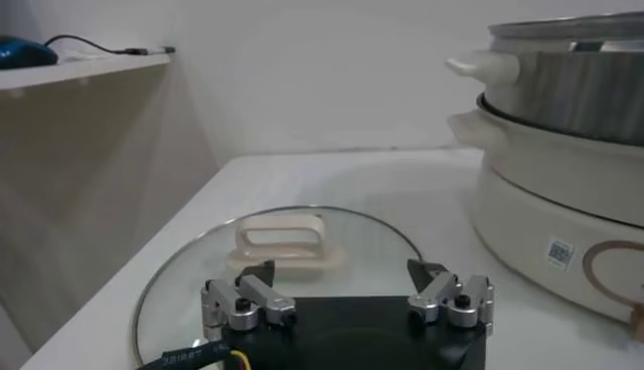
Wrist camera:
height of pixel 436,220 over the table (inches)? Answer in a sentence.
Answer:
Its height is 0.0 inches.
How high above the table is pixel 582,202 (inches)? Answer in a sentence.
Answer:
It's 3.9 inches up.
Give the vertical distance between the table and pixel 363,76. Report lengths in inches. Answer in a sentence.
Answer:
It's 5.6 inches up.
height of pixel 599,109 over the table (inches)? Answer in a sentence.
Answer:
Its height is 6.7 inches.
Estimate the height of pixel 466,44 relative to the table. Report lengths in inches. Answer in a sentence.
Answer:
Its height is 7.3 inches.
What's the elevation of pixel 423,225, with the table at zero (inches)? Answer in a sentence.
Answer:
It's 0.0 inches up.
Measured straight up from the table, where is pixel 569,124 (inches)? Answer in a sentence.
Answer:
It's 6.2 inches up.
